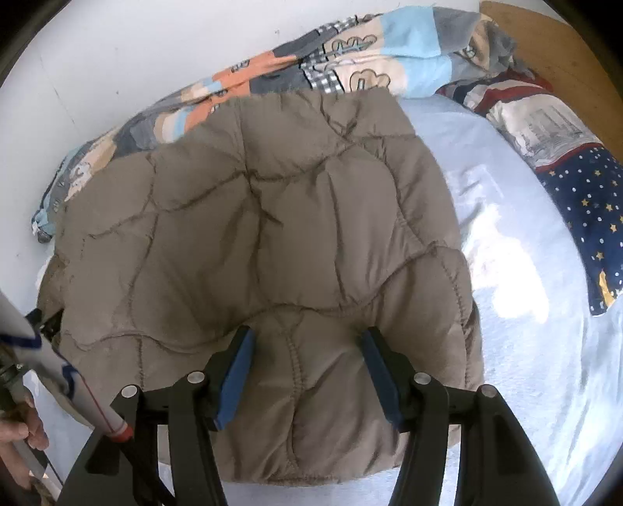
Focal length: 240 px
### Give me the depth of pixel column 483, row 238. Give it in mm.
195 millimetres.

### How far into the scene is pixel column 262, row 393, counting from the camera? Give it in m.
0.100 metres.

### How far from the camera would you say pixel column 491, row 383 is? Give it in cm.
12.9 centimetres.

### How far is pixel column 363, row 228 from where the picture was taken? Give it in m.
0.123 metres.

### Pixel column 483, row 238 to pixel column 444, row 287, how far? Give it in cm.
14.6 centimetres.

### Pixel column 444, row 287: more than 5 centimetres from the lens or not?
Yep.

